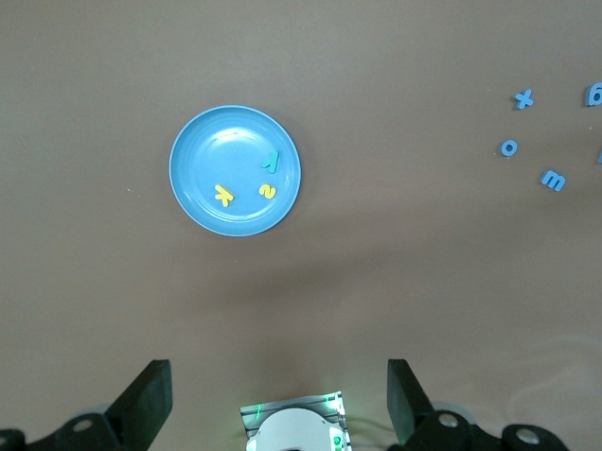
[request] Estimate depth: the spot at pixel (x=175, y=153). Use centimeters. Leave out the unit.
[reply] 54.7
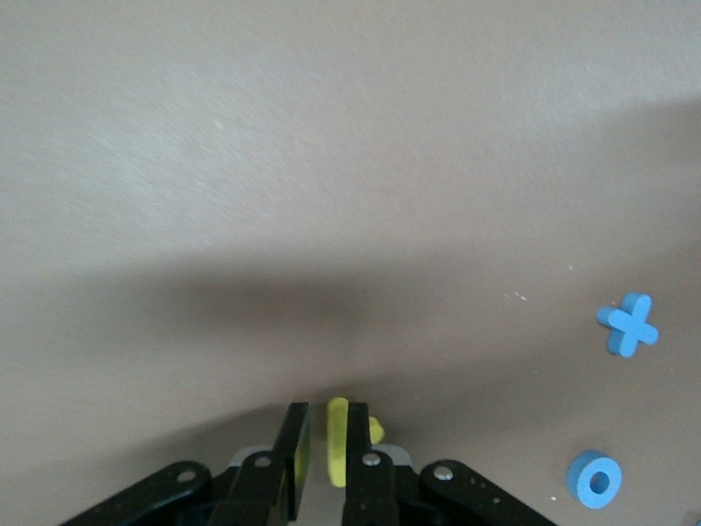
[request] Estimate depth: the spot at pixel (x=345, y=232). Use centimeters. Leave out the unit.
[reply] 16.3
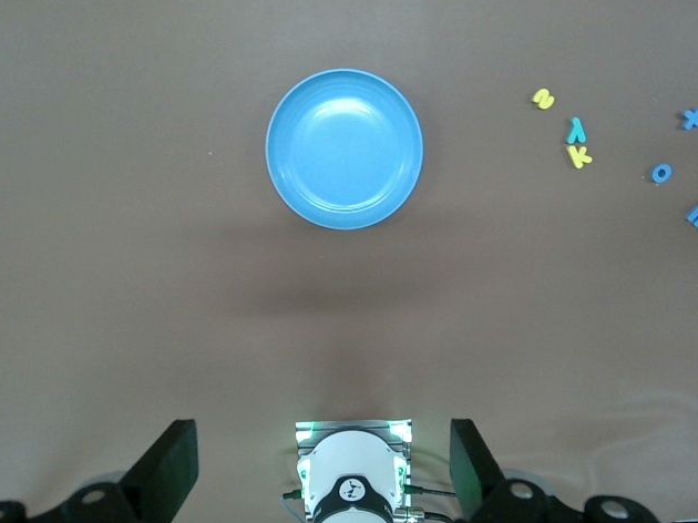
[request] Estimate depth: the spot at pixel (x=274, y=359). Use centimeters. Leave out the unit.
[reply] 66.5
